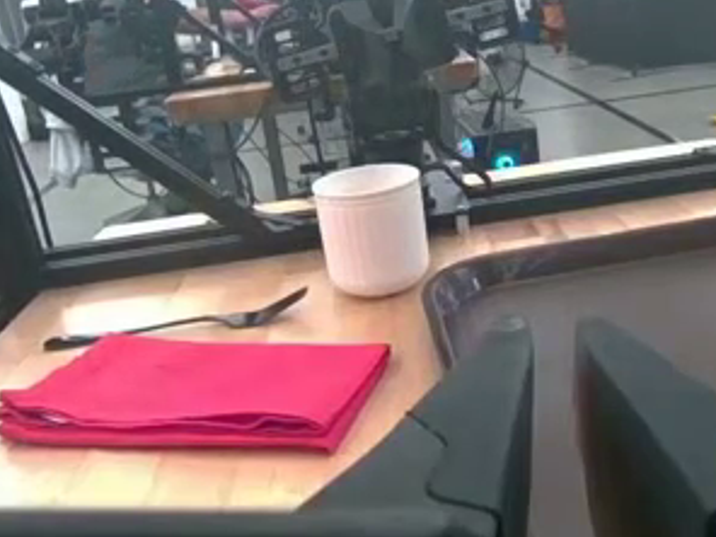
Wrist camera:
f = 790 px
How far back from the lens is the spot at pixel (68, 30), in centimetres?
approx. 222.8 centimetres
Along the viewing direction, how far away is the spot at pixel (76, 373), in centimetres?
approx. 56.0 centimetres
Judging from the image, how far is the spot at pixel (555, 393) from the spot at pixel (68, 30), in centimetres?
approx. 211.2 centimetres
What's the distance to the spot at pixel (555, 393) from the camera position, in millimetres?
approx. 451 millimetres
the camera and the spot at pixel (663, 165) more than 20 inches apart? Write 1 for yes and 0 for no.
1
